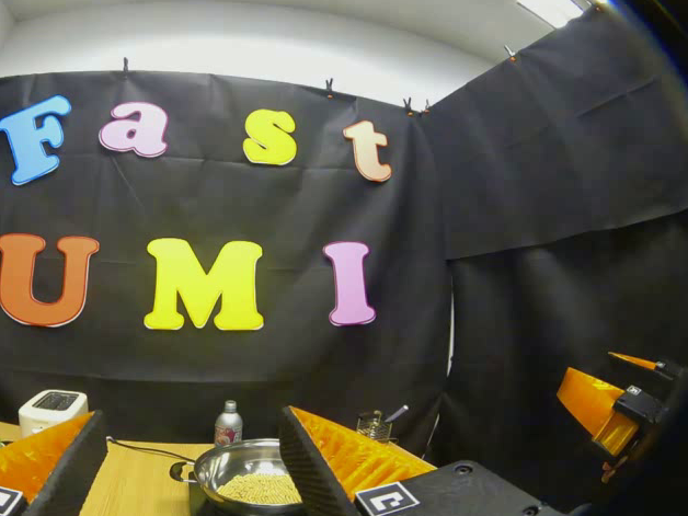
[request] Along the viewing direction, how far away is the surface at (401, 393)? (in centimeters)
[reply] 101.8
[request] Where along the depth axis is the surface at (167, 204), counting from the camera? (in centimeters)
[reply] 87.9
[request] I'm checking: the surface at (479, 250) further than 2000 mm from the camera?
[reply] No
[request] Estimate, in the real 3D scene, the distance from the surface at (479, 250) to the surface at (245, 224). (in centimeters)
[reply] 79.4
